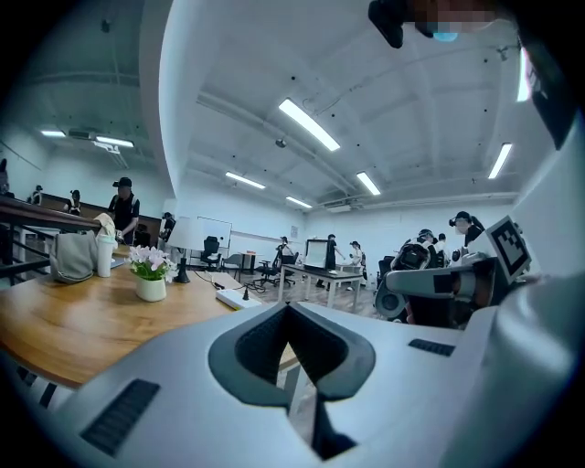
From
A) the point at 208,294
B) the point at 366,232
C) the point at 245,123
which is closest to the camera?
the point at 208,294

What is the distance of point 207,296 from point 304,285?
12.096ft

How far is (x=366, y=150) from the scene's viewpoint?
2.930 meters

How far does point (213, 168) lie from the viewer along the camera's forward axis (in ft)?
12.449

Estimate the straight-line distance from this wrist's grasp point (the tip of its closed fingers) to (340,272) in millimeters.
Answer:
2095

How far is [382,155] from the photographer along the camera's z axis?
9.747 feet

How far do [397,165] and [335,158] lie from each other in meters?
1.861

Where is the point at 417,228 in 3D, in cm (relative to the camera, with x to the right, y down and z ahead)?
(393.5, -18.6, 340.2)

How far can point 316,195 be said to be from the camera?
215.39 inches

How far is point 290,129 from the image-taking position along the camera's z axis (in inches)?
102.51

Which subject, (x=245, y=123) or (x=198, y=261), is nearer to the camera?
(x=245, y=123)

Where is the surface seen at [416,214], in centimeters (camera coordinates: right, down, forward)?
(401.3, -63.0, 348.8)

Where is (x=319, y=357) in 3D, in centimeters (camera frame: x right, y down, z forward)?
(1.7, 7.4, 6.5)

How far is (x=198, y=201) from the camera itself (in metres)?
3.893

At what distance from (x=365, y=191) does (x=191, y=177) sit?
584.6cm

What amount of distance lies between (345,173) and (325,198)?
150.2cm

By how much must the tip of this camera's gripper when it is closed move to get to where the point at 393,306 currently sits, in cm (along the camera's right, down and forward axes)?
(12.7, 4.2, 3.4)

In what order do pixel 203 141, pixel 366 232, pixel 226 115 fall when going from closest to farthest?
pixel 226 115 → pixel 203 141 → pixel 366 232

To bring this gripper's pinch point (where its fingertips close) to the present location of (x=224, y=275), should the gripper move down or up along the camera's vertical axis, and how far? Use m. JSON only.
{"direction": "down", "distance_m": 0.273}

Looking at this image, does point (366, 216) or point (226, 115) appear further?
point (366, 216)

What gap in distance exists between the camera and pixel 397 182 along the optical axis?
3877 mm

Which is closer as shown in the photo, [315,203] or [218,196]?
[218,196]

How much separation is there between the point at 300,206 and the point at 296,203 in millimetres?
253

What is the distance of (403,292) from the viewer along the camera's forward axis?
0.390 feet

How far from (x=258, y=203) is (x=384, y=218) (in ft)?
15.303

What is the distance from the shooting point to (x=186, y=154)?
278.8cm

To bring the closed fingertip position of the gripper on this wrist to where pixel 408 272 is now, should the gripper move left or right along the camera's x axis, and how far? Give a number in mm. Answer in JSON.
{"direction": "right", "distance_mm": 120}
